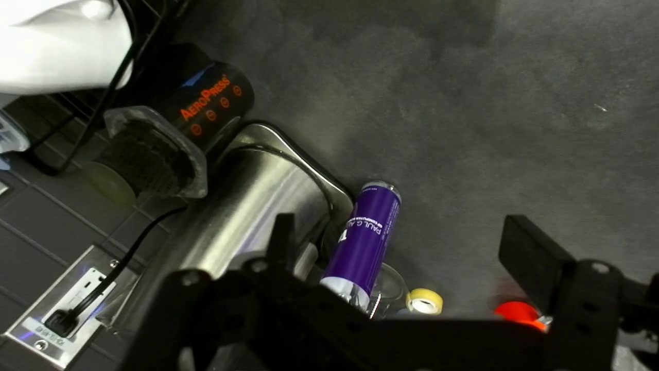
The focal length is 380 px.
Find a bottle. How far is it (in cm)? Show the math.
Position in the image: (366, 234)
Edges: (340, 237), (386, 250)
Size in the image = sqrt((386 - 340)^2 + (250 - 237)^2) = 48 px
Actual size ≈ 4.6 cm
Distance = focal length * actual size / size in the image = 380 * 4.6 / 48 = 36.4 cm
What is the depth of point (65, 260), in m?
0.414
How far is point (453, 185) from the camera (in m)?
0.387
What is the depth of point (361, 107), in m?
0.367
